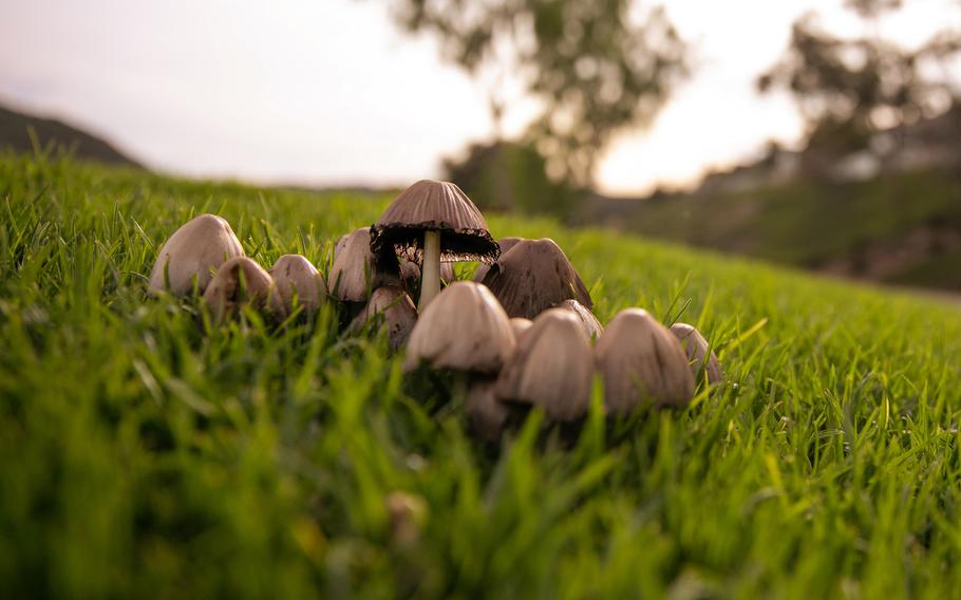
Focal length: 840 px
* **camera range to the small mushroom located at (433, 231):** 27.5 cm
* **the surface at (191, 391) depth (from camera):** 21.5 cm
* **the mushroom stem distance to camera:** 27.6 cm
